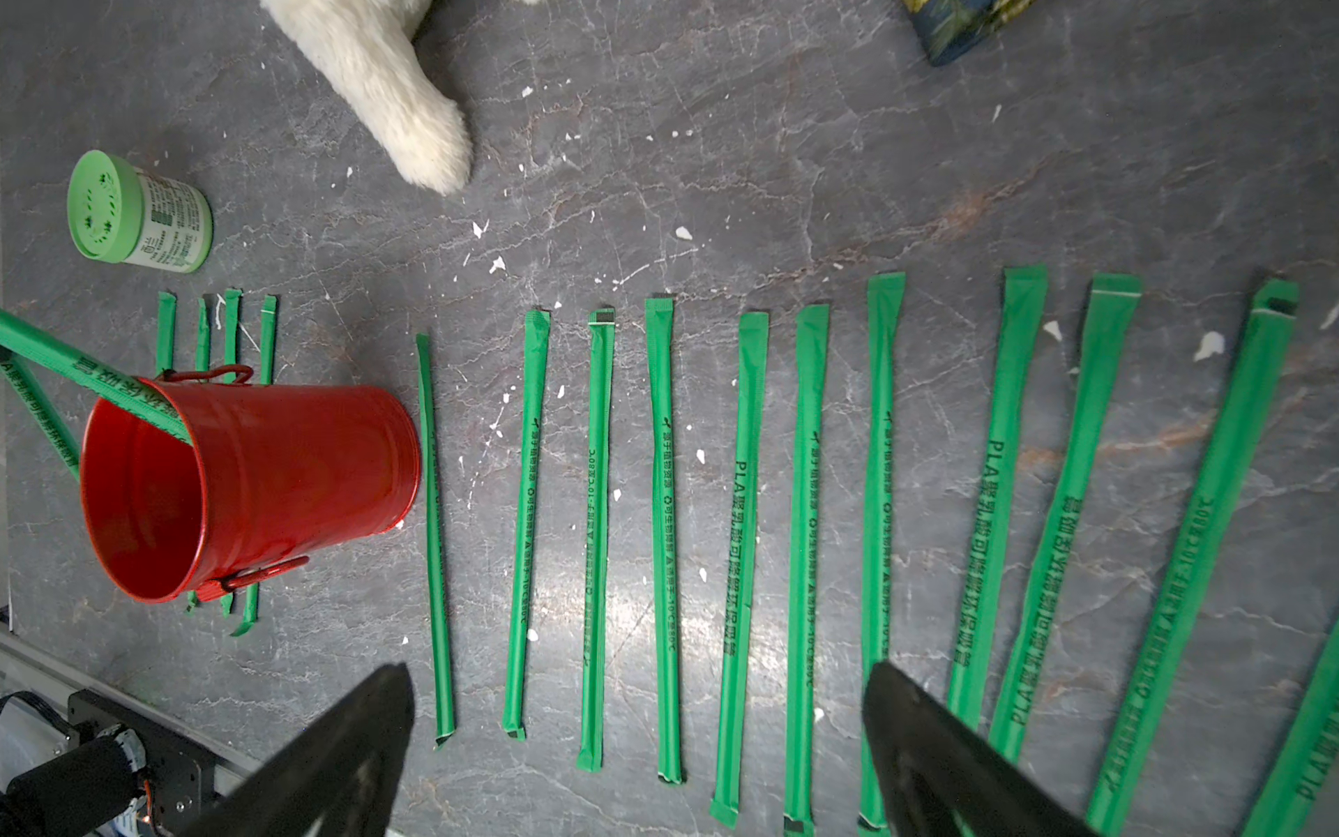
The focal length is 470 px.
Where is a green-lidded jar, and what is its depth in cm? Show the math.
Pixel: (141, 219)
Edges: (124, 262), (153, 174)
Apparent size = √((153 − 124)² + (262 − 174)²) = 93 px
True size ≈ 6.0 cm
Distance = focal length × true size / apparent size = 470 × 6.0 / 93 = 30.3 cm
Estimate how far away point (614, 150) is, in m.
0.246
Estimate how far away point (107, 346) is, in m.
0.411
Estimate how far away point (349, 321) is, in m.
0.313
